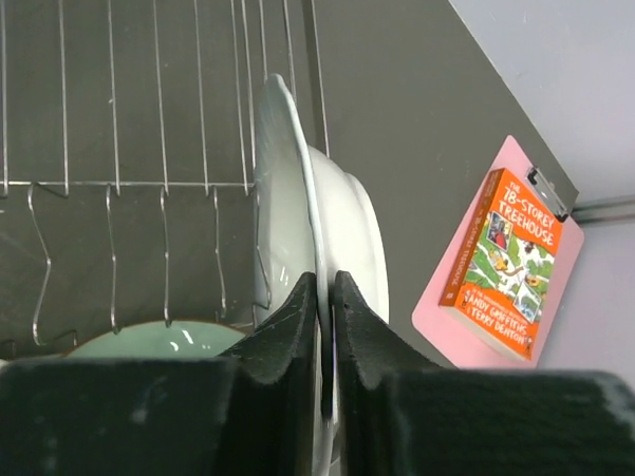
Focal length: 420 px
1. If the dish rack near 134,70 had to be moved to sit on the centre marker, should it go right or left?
right
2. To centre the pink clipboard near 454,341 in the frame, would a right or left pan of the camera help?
right
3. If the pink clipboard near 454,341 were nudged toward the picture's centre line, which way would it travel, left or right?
left
